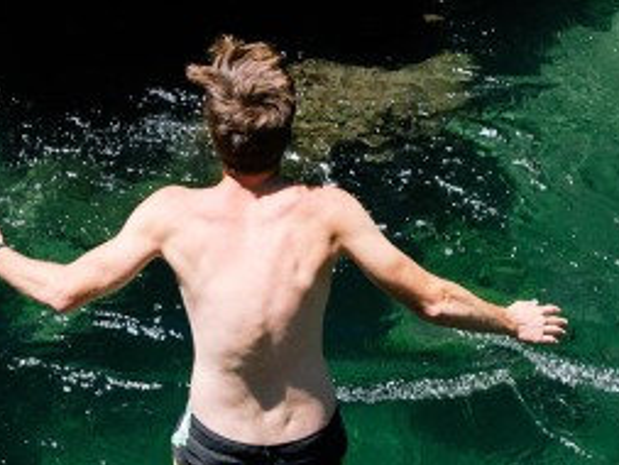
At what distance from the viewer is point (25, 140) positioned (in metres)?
8.73

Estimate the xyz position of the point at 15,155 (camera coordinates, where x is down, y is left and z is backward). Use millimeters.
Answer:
(-496, 1890, -8611)

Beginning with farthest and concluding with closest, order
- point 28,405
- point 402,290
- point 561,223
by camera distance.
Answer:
point 561,223 > point 28,405 > point 402,290

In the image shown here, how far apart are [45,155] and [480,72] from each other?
322cm

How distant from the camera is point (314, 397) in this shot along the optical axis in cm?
465

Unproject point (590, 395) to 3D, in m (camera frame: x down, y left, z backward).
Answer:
(0.86, -1.48, -7.21)

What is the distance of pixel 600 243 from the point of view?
8.25m

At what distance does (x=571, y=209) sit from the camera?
8.54 m

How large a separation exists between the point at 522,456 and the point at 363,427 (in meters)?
0.82

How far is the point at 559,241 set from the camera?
8.26 metres

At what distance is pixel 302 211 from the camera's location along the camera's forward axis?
4419 mm

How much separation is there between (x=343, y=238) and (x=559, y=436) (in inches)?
117

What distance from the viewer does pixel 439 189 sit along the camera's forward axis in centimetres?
860

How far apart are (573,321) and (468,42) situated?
311 cm

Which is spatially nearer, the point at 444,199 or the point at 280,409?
the point at 280,409

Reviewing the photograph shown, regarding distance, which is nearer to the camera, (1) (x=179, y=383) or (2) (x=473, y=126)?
(1) (x=179, y=383)

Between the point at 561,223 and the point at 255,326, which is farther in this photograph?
the point at 561,223

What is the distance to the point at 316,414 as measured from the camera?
15.3 feet

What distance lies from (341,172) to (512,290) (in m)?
1.39

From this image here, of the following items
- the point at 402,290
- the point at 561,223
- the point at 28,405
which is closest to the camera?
the point at 402,290

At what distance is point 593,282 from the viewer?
7.95 meters

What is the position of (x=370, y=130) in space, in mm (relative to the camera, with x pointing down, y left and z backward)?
(-670, -401, -8988)

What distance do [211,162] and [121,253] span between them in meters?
4.26
